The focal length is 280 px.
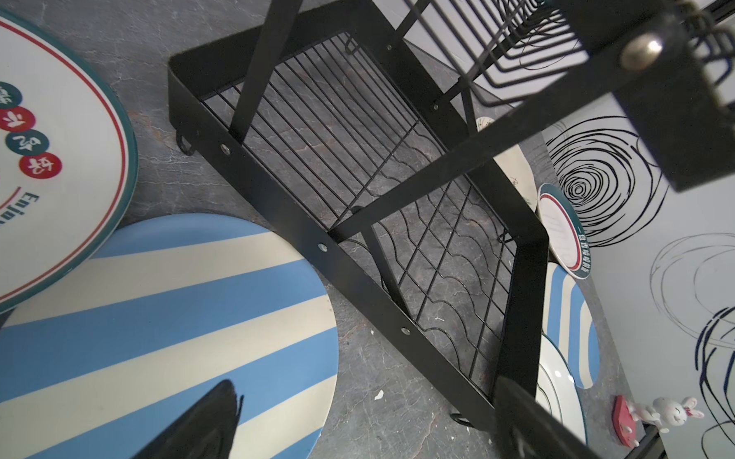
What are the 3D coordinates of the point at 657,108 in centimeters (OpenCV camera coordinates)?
(9.0, -3.5, 8.6)

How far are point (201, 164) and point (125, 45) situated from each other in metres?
0.112

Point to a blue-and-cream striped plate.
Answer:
[154,325]

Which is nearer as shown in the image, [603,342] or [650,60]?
[650,60]

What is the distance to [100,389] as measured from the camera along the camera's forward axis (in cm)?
16.5

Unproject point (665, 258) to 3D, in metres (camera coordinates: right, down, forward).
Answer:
(0.629, 0.057, 0.583)

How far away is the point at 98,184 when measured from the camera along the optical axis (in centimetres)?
18.5

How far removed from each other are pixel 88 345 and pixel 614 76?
0.282 meters

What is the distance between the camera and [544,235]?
419mm

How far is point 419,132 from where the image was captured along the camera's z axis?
0.395m

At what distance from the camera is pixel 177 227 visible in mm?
215

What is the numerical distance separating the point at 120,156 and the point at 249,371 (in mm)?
170

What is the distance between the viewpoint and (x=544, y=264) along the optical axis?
0.383m

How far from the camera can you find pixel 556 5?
83mm

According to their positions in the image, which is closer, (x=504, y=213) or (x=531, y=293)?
(x=531, y=293)

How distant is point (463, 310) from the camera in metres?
0.334

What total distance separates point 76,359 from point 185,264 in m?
0.075

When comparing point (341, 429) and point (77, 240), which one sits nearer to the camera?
point (77, 240)
